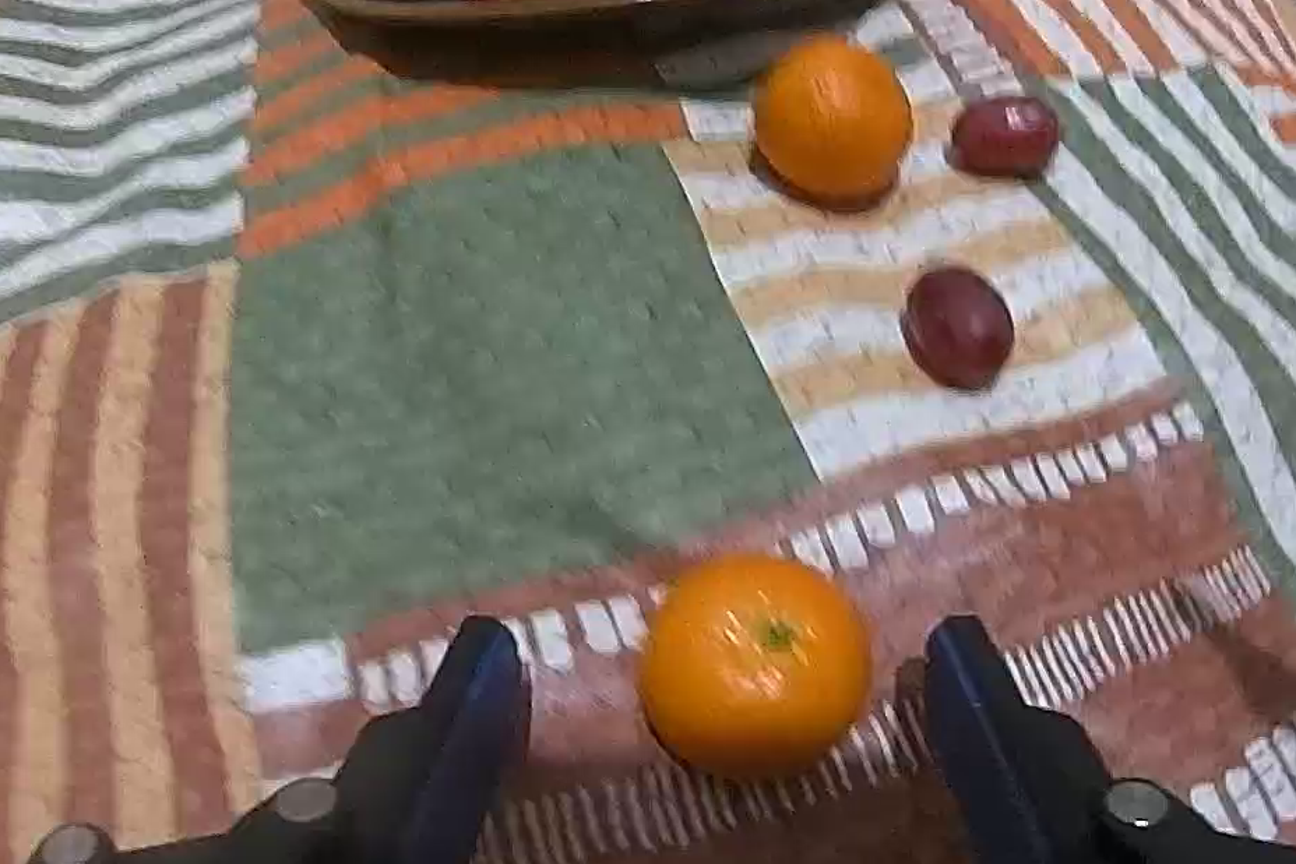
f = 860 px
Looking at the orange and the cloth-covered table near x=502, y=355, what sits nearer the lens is the orange.
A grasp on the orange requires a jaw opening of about 3.5 centimeters.
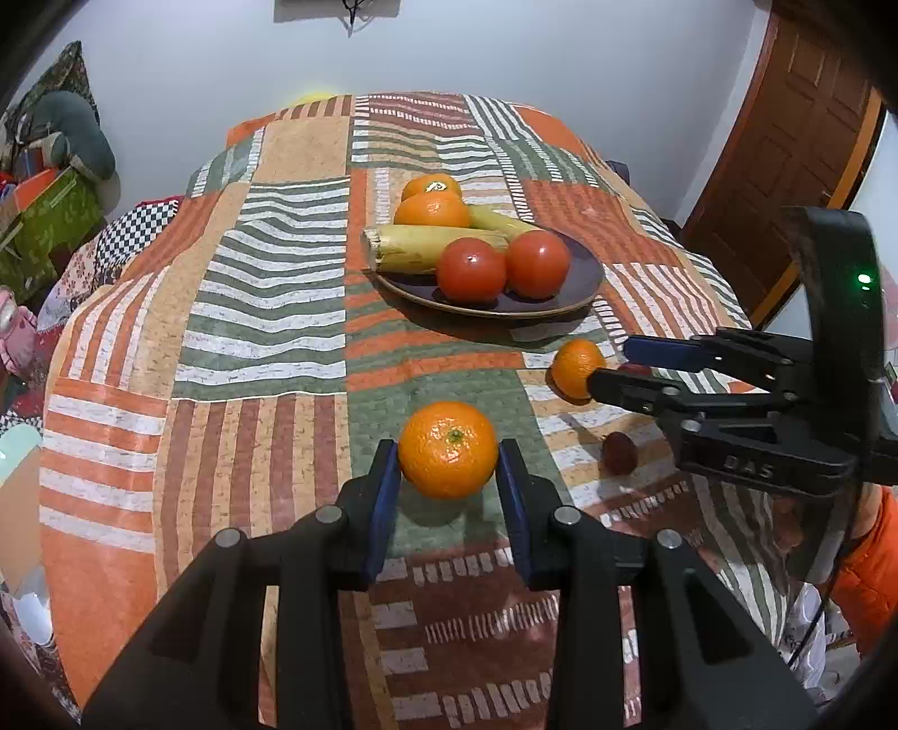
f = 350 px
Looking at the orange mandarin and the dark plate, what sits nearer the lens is the orange mandarin.
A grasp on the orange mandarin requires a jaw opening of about 3.2 centimeters.
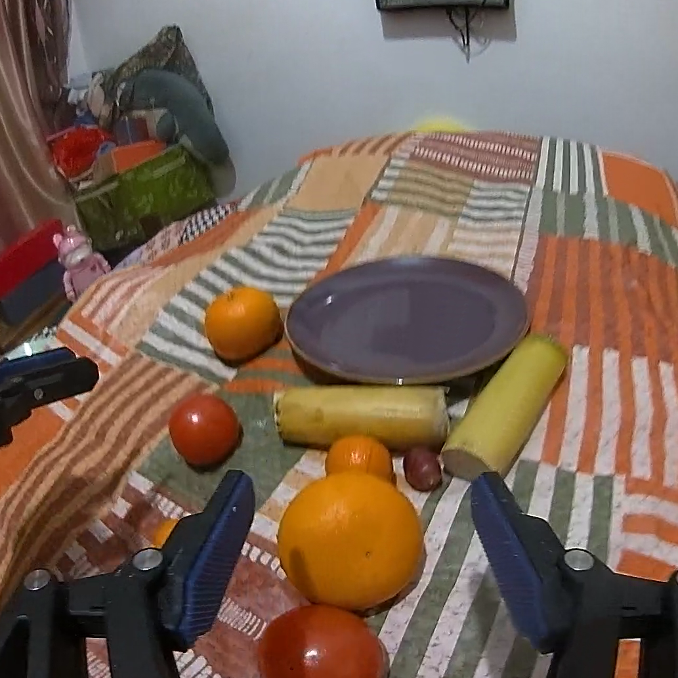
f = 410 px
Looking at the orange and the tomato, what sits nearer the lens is the tomato.
